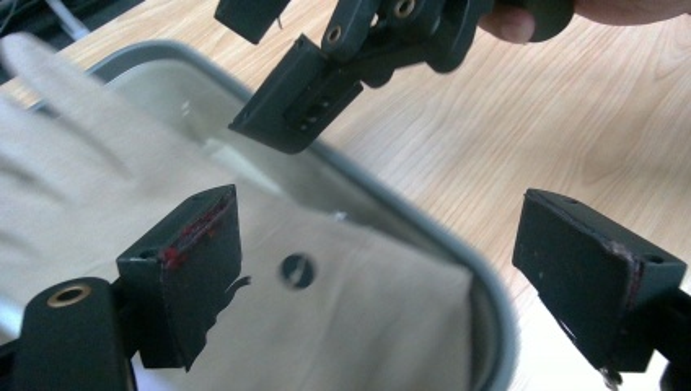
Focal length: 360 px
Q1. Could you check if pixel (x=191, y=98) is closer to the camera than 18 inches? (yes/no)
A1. Yes.

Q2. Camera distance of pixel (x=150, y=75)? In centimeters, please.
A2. 23.1

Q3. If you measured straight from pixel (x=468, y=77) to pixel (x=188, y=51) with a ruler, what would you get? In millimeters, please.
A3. 221

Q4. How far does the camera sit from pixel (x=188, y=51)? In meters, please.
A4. 0.213

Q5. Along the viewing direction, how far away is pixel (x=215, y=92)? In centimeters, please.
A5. 21.7

